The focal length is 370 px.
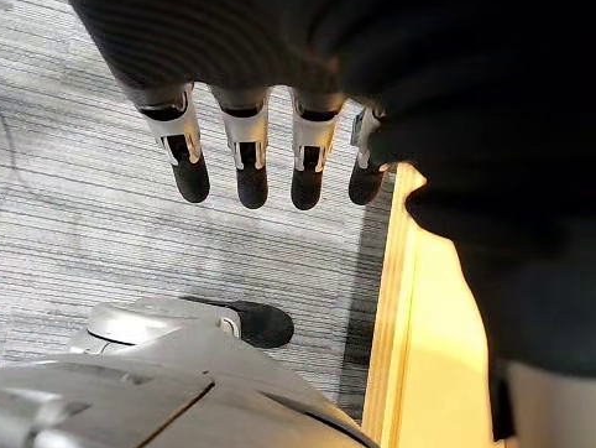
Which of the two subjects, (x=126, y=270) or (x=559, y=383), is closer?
(x=559, y=383)

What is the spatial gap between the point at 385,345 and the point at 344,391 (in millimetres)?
226

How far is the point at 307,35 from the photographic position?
0.076 meters

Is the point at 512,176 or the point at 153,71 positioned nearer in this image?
the point at 512,176

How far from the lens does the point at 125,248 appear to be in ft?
1.780

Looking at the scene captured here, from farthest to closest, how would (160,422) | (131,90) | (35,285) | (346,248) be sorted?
(346,248), (35,285), (131,90), (160,422)

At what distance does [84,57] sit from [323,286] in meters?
0.508

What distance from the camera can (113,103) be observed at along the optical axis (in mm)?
570

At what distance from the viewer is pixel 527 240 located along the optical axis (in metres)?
0.063

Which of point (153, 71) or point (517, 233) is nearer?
point (517, 233)

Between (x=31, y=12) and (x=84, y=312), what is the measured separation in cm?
44.5

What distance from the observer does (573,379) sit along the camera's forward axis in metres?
0.068

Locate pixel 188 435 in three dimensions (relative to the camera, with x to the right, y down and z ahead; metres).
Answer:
(-0.025, 0.048, 0.079)

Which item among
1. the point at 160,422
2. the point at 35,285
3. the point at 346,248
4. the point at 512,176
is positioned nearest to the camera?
the point at 512,176

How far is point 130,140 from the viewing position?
22.40 inches

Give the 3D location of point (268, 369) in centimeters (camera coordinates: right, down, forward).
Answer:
(-1.4, 7.1, 17.5)

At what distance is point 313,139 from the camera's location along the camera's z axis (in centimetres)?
16.6

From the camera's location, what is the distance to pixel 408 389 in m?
0.399

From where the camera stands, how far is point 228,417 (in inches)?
3.63

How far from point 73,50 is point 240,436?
65.5cm

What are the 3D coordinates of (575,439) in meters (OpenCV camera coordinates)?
(0.053, 0.041, 0.070)

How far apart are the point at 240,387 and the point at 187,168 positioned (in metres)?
0.096

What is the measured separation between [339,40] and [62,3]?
0.681 meters
